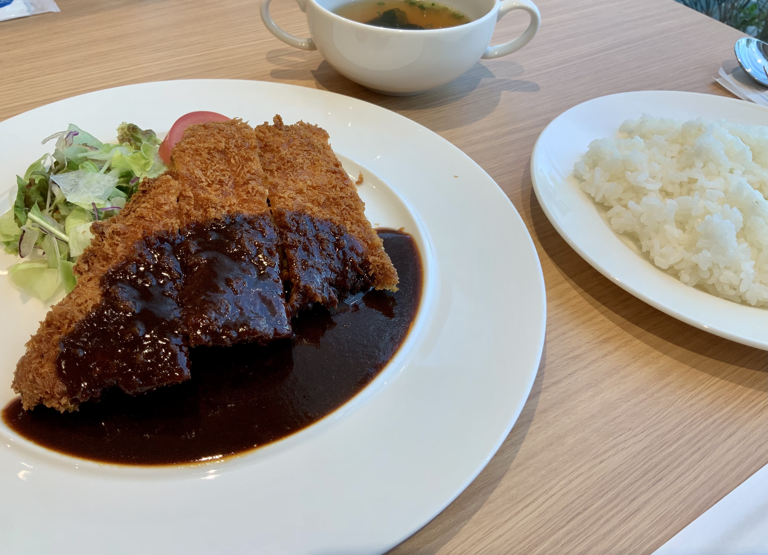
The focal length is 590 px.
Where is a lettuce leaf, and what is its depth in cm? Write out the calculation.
Position in the image: (85, 186)
Endpoints: (54, 182), (113, 188)
Apparent size = sqrt((113 - 54)^2 + (188 - 182)^2) = 59 px
Actual size ≈ 3.2 cm
Distance from the camera = focal length * actual size / apparent size = 590 * 3.2 / 59 = 32.0 cm
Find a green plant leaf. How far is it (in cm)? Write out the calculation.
Position in the image: (35, 278)
Endpoints: (8, 269), (58, 285)
Apparent size = sqrt((58 - 8)^2 + (285 - 269)^2) = 52 px
Actual size ≈ 2.6 cm
Distance from the camera = focal length * actual size / apparent size = 590 * 2.6 / 52 = 29.5 cm
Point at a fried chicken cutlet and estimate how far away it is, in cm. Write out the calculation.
Position in the image: (165, 278)
Endpoints: (27, 408), (260, 166)
Apparent size = sqrt((260 - 27)^2 + (408 - 166)^2) = 336 px
Actual size ≈ 15.1 cm
Distance from the camera = focal length * actual size / apparent size = 590 * 15.1 / 336 = 26.5 cm
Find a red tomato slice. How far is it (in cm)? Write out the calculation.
Position in the image: (181, 129)
Endpoints: (157, 151), (215, 112)
Apparent size = sqrt((215 - 157)^2 + (151 - 112)^2) = 70 px
Actual size ≈ 4.1 cm
Distance from the camera = focal length * actual size / apparent size = 590 * 4.1 / 70 = 34.6 cm
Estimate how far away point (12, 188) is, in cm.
32.0
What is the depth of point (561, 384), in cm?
27.2
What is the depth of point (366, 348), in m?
0.277
